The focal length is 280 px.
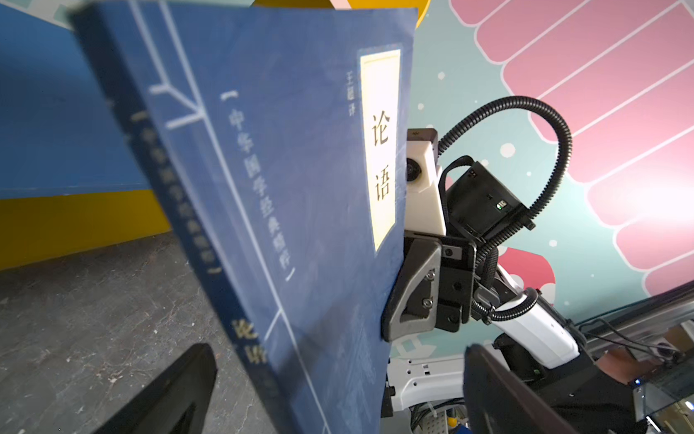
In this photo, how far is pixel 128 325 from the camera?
13.41 inches

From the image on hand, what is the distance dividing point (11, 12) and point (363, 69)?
40.0cm

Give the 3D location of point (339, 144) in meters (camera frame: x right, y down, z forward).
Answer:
(-0.002, -0.021, 0.084)

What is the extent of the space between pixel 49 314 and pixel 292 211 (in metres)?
0.39

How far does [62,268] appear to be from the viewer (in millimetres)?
312

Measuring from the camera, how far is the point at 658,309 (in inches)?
24.08

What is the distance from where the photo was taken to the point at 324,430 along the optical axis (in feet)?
0.31

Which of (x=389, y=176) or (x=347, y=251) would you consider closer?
(x=347, y=251)

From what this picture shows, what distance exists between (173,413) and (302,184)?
0.07 meters

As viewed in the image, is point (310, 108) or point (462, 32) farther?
point (462, 32)

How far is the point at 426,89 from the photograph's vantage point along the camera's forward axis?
27.32 inches

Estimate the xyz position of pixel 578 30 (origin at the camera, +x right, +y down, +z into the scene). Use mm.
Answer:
(492, -373, 592)

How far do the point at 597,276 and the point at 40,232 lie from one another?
98.1 cm

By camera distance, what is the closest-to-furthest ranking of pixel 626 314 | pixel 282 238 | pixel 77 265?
pixel 282 238 < pixel 77 265 < pixel 626 314

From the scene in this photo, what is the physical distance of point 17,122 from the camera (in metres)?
0.22

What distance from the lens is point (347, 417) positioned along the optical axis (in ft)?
0.37

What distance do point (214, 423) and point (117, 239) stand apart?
26.2 cm

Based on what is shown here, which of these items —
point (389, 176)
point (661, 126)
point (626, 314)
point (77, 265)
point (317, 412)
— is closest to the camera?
point (317, 412)

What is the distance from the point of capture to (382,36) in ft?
0.33

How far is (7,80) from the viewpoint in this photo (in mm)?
223

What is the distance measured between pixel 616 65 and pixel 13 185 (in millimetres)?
937

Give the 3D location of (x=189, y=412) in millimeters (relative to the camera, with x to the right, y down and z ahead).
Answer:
(-47, 54, 83)

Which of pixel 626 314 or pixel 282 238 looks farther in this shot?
pixel 626 314
